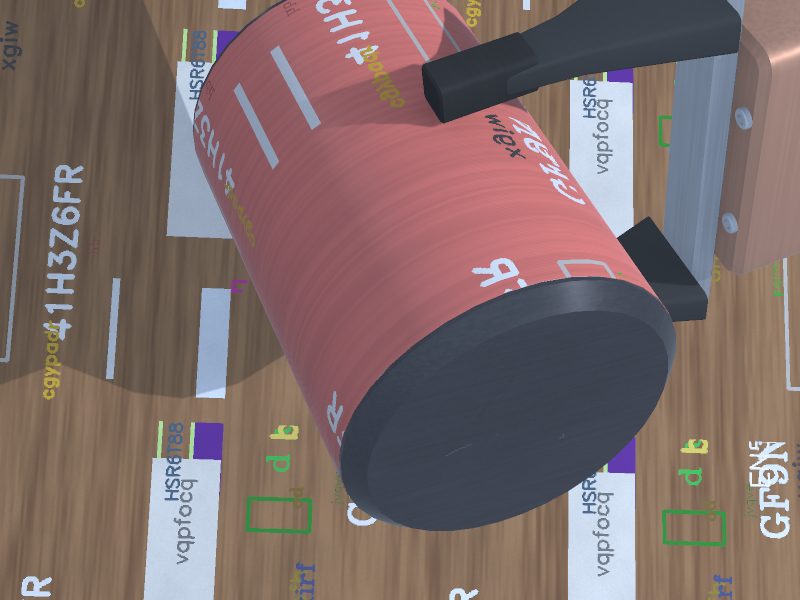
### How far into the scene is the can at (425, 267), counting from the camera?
Approximately 260 mm

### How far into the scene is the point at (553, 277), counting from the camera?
Approximately 256 mm

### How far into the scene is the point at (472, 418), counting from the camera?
Approximately 269 mm

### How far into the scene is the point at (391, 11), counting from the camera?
Approximately 310 mm

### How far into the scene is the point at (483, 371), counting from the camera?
Approximately 259 mm

